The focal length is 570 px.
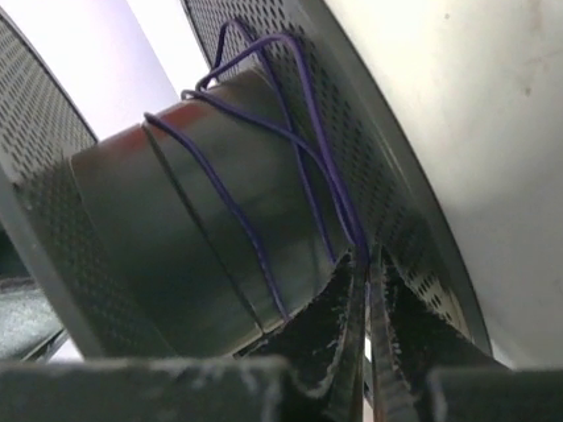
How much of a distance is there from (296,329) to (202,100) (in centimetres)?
10.0

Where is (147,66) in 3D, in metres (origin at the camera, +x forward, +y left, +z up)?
(0.685, 0.155, 0.170)

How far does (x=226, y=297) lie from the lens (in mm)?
156

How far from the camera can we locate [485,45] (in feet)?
0.235

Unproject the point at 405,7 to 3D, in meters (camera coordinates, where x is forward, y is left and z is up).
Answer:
(0.086, -0.019, 0.032)

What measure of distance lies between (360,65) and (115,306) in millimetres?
72

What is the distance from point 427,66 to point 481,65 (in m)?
0.015

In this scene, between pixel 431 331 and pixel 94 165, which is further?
pixel 94 165

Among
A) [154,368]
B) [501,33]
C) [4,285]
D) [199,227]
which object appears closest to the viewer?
[154,368]

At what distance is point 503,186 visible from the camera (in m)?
0.089

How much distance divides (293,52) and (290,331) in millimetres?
68

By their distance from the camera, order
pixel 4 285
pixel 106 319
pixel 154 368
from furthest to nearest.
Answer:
pixel 4 285
pixel 106 319
pixel 154 368

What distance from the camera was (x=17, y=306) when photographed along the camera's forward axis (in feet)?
0.645

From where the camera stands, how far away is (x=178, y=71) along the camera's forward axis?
20.54 inches

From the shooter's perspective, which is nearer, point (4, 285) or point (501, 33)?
point (501, 33)

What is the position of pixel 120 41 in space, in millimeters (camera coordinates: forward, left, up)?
(667, 180, 193)

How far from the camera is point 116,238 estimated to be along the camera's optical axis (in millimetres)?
150

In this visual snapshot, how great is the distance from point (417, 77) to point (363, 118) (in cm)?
2.4

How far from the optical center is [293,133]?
6.19 inches

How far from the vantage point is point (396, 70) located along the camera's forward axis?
10.1 centimetres

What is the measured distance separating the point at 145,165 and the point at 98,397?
0.125 metres

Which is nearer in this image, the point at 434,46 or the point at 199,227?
the point at 434,46

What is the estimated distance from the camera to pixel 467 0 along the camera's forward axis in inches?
2.75
